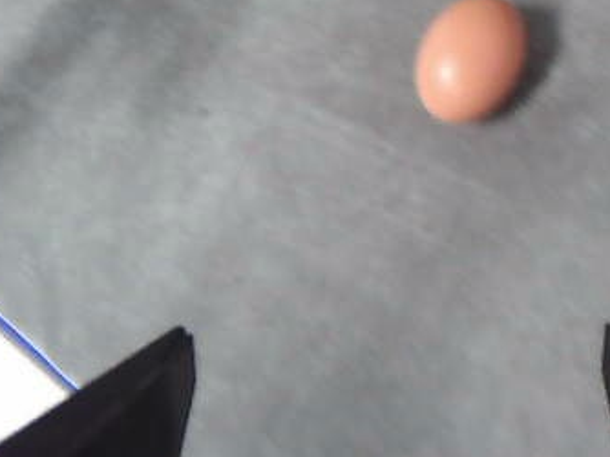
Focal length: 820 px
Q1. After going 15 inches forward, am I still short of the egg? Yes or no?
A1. no

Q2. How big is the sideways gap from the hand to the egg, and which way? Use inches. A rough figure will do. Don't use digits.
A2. right: one inch

